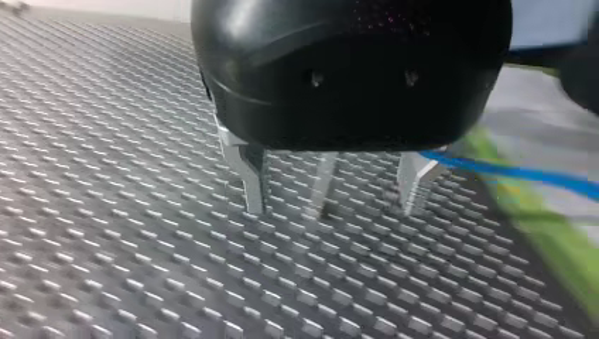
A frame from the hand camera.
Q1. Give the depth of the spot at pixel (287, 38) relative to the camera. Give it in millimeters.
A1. Depth: 74 mm.

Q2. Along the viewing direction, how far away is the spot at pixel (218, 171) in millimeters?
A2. The camera is 324 mm from the spot at pixel (218, 171).

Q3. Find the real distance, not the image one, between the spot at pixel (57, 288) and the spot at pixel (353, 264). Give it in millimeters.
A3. Straight line: 161 mm.

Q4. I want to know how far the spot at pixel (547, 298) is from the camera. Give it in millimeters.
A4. 264 mm.

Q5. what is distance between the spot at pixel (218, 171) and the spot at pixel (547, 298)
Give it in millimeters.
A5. About 236 mm apart.

